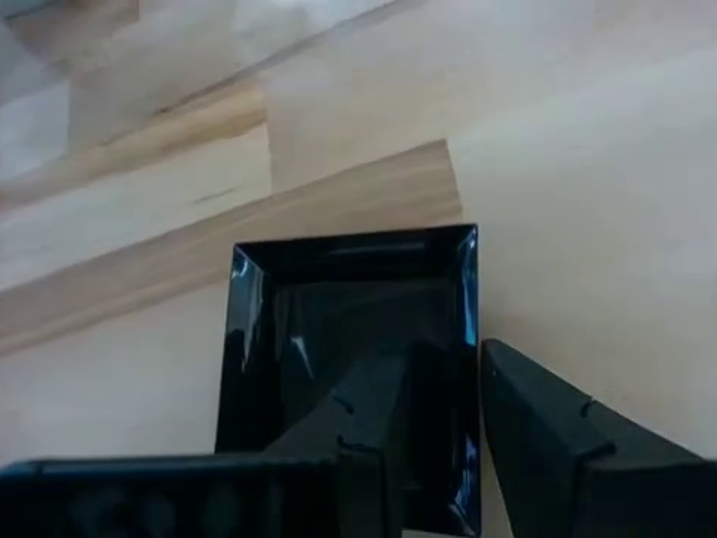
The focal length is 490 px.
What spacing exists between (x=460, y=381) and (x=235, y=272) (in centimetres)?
6.1

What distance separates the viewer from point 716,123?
9.8 centimetres

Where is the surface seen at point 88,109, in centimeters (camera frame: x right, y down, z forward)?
(-9.5, -5.7, 18.1)

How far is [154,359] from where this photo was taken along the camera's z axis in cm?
14.5

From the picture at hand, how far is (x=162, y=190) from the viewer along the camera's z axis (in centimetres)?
15.8

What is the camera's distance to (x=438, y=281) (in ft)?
0.369

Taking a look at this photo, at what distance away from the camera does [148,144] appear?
0.542 ft

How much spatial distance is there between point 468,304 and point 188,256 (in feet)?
0.285

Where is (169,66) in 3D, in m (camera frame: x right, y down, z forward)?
(-0.063, -0.068, 0.170)

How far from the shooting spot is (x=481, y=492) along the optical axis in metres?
0.100

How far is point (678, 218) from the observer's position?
9.7cm

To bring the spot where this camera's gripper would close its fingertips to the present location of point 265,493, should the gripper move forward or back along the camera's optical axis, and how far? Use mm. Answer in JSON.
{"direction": "back", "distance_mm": 71}

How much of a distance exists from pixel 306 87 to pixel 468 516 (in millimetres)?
120

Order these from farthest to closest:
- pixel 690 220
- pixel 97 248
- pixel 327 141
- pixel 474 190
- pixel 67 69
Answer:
pixel 67 69
pixel 97 248
pixel 327 141
pixel 474 190
pixel 690 220

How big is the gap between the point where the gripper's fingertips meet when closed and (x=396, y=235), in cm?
3.0

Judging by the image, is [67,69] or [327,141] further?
[67,69]

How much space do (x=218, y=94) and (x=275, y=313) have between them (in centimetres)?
7.7

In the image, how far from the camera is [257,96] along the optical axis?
15.1cm

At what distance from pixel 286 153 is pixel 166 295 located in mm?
55

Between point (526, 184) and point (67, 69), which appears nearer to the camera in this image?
point (526, 184)

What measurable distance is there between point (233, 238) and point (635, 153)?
0.107m

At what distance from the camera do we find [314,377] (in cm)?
11.9

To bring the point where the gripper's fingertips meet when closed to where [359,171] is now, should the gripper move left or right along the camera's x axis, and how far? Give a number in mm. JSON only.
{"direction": "left", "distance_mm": 20}

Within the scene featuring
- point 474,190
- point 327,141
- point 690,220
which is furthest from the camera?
point 327,141

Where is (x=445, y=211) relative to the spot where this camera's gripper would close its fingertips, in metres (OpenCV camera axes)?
(0.001, -0.034, 0.011)

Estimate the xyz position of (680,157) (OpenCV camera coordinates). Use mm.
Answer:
(70, -24, 99)

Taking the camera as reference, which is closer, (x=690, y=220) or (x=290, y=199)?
(x=690, y=220)
